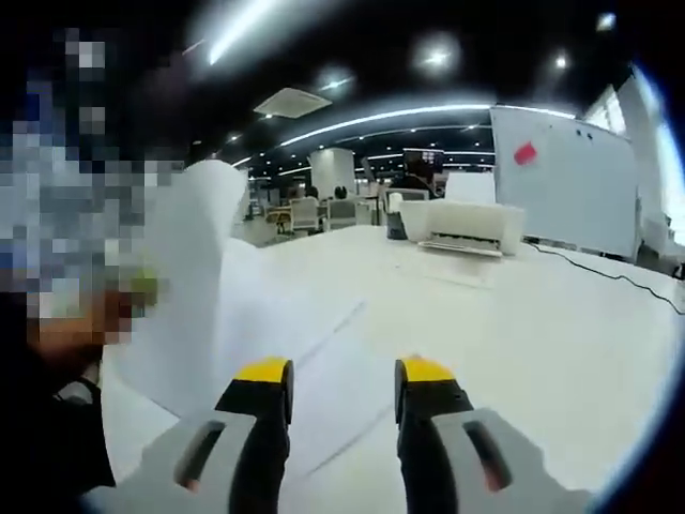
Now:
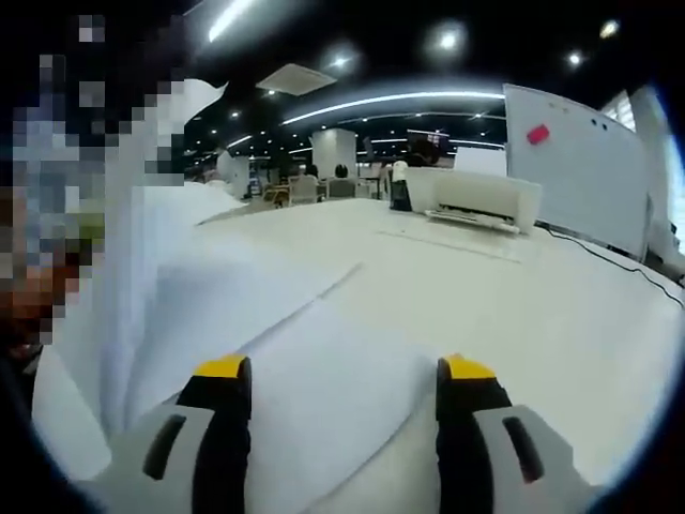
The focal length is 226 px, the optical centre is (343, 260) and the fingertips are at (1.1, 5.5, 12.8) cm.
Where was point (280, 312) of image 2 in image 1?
[305, 346]
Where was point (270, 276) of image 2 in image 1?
[292, 316]
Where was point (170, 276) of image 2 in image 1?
[208, 313]
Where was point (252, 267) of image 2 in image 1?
[273, 305]
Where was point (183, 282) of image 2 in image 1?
[220, 317]
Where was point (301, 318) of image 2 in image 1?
[319, 354]
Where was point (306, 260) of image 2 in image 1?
[318, 301]
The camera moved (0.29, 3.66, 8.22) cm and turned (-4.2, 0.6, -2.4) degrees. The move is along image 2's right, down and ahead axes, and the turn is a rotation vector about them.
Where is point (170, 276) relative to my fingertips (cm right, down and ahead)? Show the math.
Same point in image 1: (208, 313)
Lens distortion: too large to triangulate
Estimated depth ≈ 22.9 cm
Right of the camera ≈ -22.3 cm
Down from the camera ≈ 2.1 cm
From the fingertips = (right, down, depth) - fingertips = (-22.3, 2.1, 22.9) - (1.1, 5.5, 12.8) = (-23.4, -3.4, 10.1) cm
Between the fingers? no
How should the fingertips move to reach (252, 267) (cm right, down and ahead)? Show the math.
Same point in image 1: (273, 305)
Lens distortion: too large to triangulate
Estimated depth ≈ 26.3 cm
Right of the camera ≈ -11.3 cm
Down from the camera ≈ 0.8 cm
From the fingertips = (right, down, depth) - fingertips = (-11.3, 0.8, 26.3) - (1.1, 5.5, 12.8) = (-12.4, -4.7, 13.5) cm
Between the fingers? no
